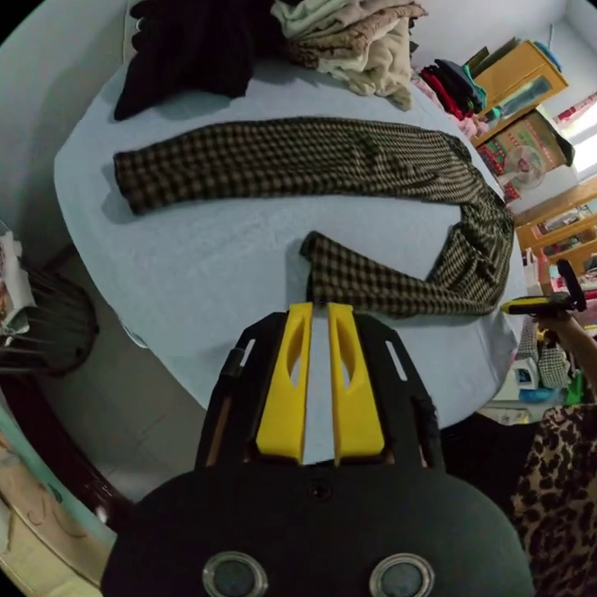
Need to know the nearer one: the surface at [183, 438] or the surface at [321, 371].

The surface at [321, 371].

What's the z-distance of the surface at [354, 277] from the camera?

28.5cm.

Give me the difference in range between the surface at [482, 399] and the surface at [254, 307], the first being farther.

11.4cm.

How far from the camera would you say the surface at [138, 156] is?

21.5cm.

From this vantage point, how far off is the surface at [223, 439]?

6.1cm.

